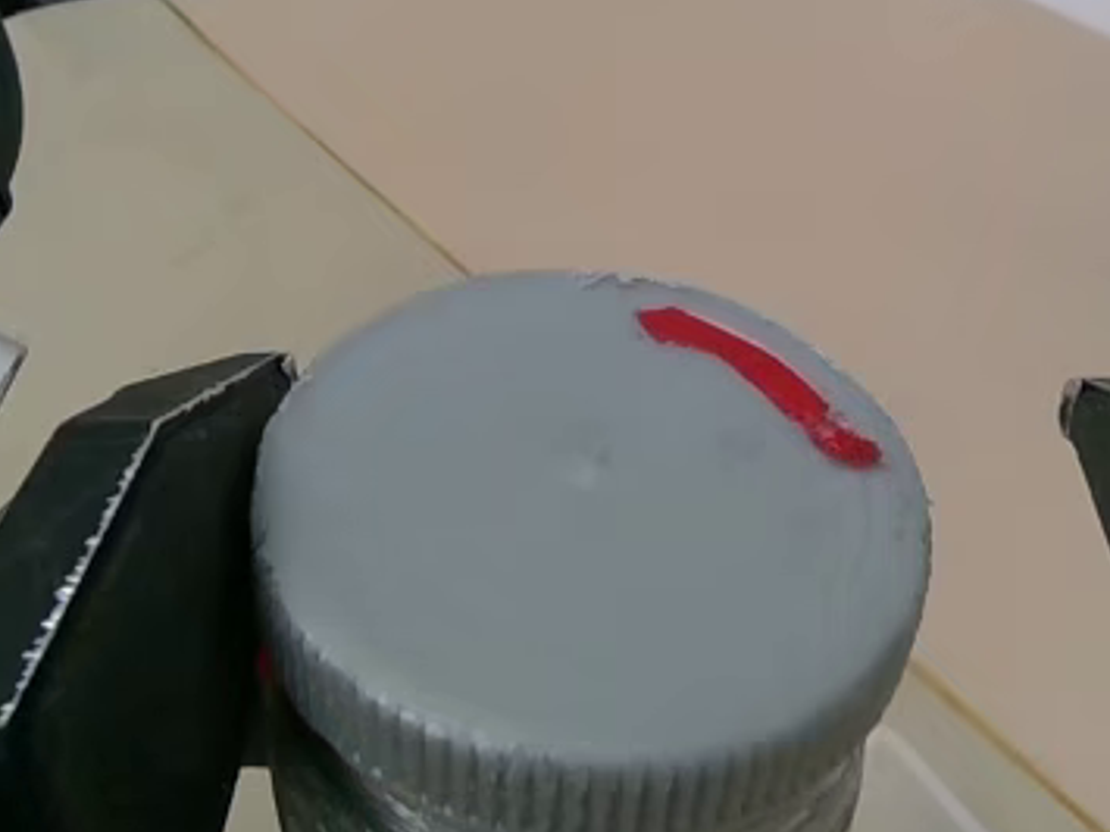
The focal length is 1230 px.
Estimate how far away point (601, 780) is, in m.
0.065
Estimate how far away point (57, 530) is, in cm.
6.4
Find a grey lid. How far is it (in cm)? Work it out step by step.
Position in the image: (586, 602)
Edge pixels: (257, 561), (927, 561)
Size in the image = 927 - 257 = 670 px
Real size ≈ 4.2 cm
Distance from the camera = focal length × real size / size in the image = 1230 × 4.2 / 670 = 7.7 cm
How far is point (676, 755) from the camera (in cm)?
6.5
